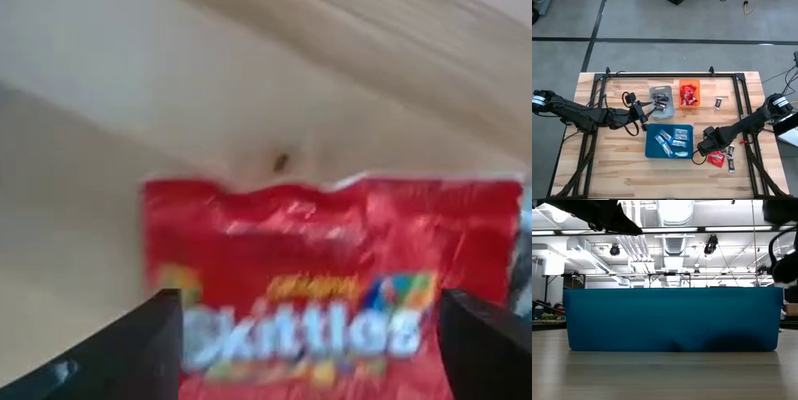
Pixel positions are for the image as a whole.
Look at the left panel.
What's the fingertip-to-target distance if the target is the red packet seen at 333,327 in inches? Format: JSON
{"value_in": 0.6}
